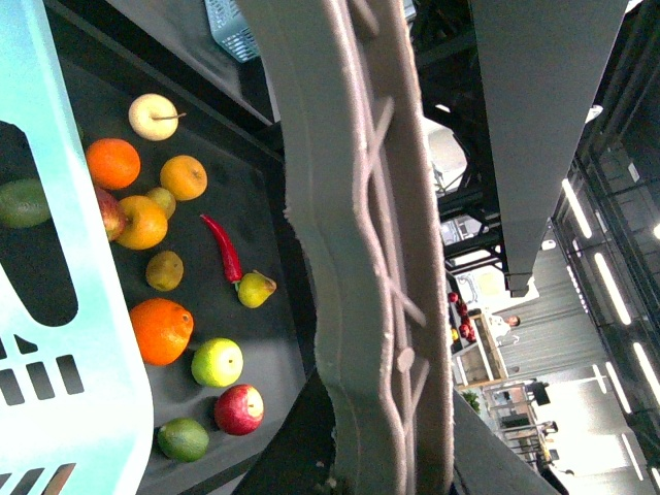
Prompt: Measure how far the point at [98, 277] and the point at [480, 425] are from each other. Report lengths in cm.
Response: Approx. 19.9 cm.

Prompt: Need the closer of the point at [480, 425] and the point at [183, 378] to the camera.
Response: The point at [480, 425].

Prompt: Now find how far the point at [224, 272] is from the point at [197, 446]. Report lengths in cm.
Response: Approx. 33.7 cm.

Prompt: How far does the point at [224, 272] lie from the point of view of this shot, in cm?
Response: Approx. 80.9 cm.

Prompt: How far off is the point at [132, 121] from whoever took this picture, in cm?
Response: Approx. 67.9 cm.

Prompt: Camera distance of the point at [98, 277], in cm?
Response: Approx. 20.7 cm.

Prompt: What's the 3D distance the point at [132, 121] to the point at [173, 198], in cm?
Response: Approx. 14.3 cm.

